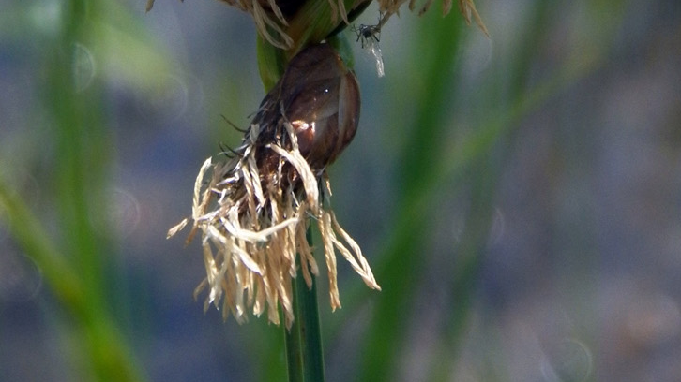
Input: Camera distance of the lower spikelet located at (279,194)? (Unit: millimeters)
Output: 111 millimeters
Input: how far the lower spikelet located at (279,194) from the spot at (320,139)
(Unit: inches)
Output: 0.2 inches
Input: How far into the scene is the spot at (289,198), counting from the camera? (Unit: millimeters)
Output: 112 millimeters
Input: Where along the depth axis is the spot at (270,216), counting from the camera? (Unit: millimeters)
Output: 111 millimeters
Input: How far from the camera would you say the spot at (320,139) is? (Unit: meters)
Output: 0.112 meters
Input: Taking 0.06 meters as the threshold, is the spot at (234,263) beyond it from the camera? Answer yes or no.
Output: yes
